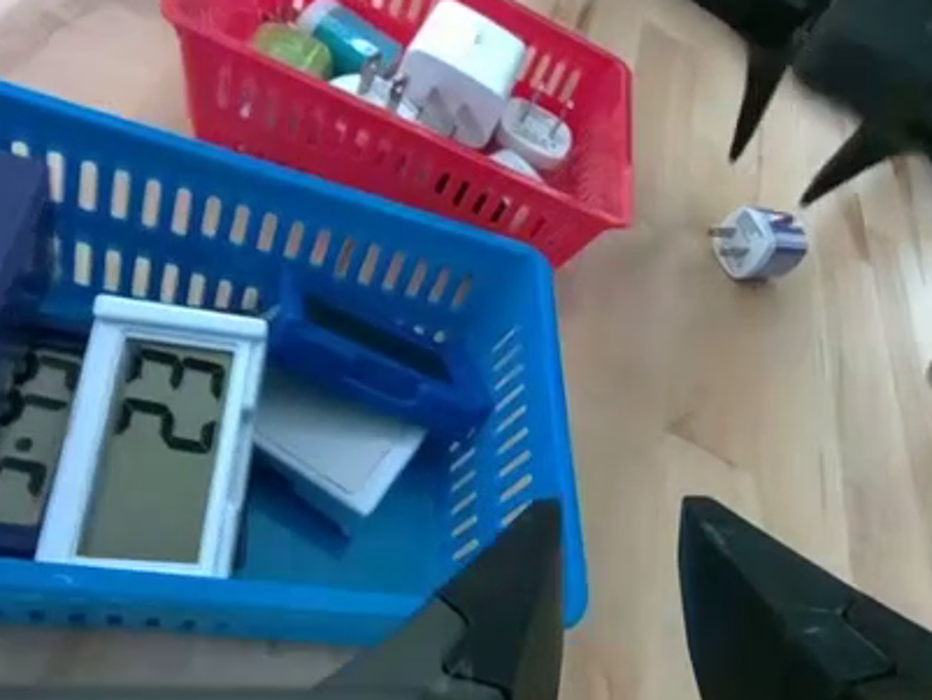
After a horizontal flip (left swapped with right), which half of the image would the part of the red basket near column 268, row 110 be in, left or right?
Right.
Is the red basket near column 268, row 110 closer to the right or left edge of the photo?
Left.
